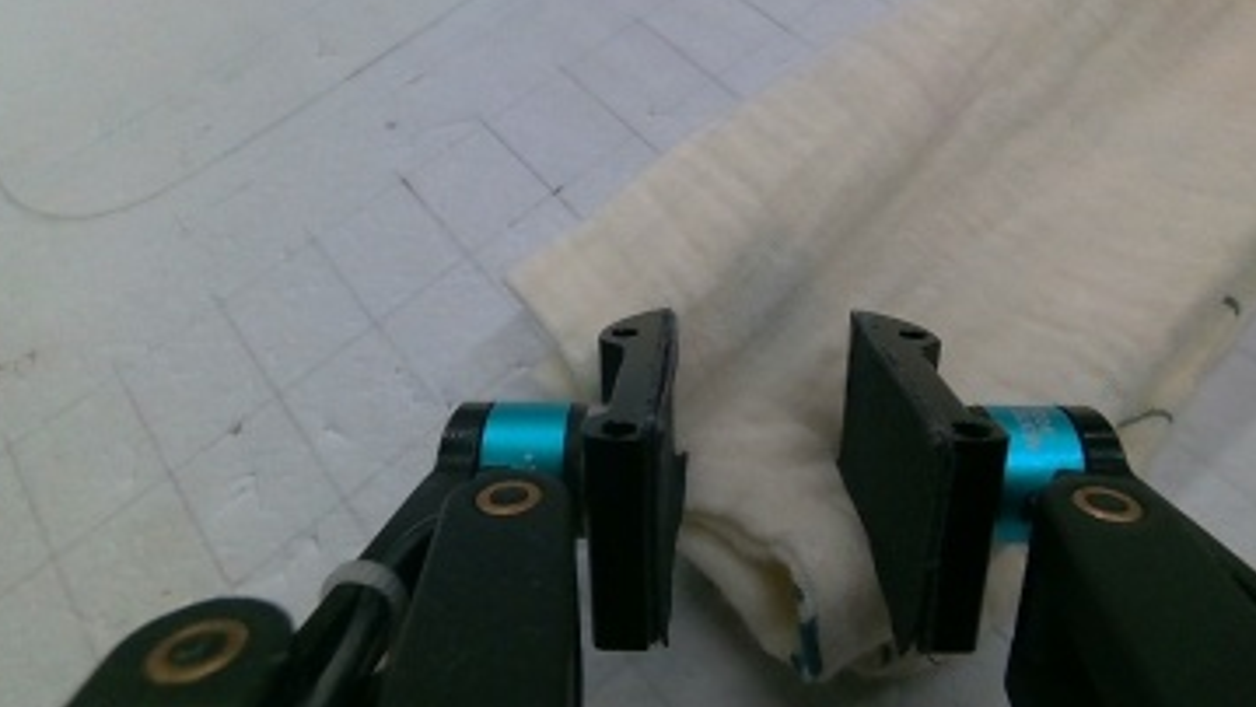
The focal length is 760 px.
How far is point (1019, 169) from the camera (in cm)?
12.5
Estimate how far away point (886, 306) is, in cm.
11.1
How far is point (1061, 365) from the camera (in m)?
0.100
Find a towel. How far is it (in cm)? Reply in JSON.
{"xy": [1051, 169], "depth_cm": 12.5}
